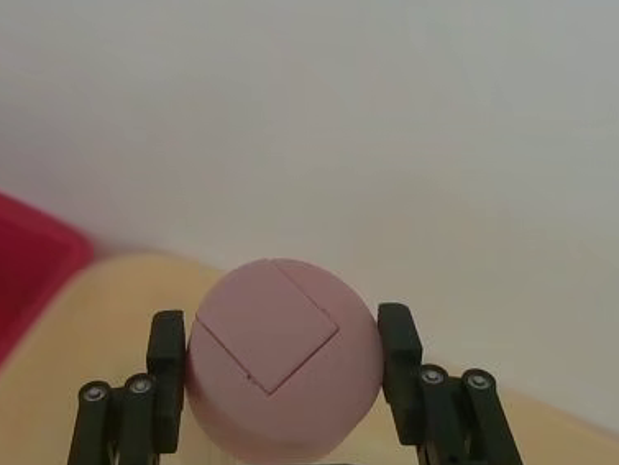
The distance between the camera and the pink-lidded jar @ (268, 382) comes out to 0.157 m.
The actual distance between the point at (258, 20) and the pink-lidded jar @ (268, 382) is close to 0.154 m.
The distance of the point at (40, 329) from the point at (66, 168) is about 0.090 m.
